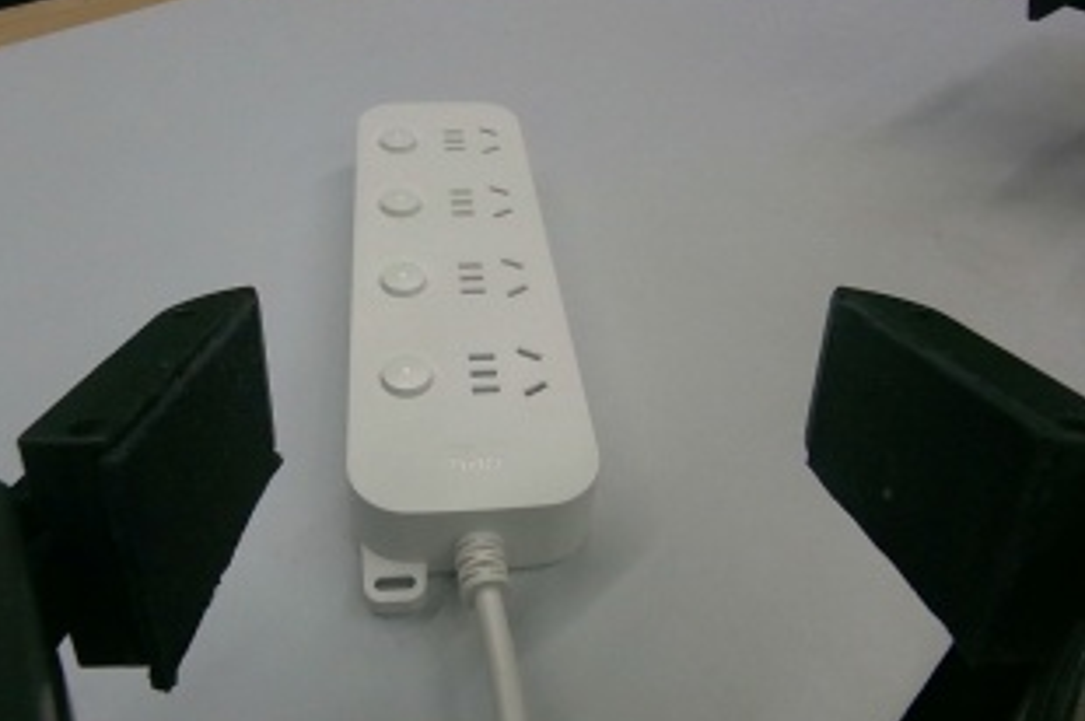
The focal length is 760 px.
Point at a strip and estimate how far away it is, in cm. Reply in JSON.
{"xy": [467, 323], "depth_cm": 23.5}
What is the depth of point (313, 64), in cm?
41.5
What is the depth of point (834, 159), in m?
0.368
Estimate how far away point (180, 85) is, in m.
0.393
